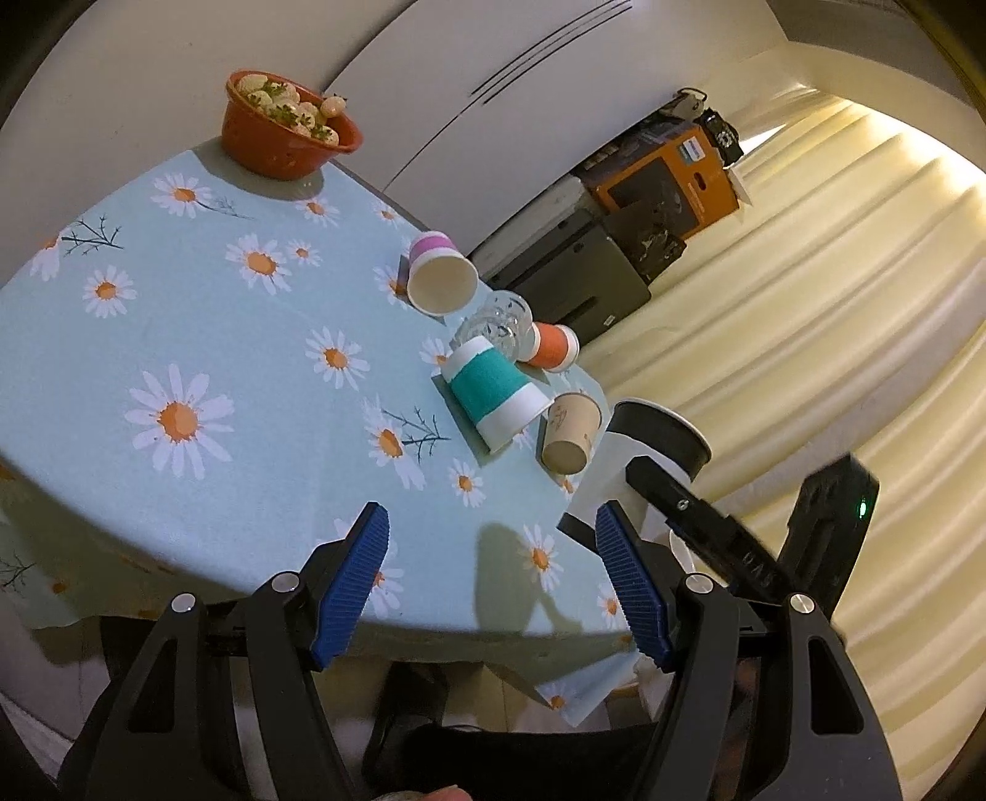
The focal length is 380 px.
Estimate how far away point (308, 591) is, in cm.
7.1
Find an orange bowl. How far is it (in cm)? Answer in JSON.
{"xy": [268, 148], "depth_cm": 24.9}
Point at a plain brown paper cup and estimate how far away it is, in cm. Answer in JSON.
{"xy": [573, 415], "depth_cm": 43.8}
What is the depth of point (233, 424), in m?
0.176
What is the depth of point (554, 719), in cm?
72.1
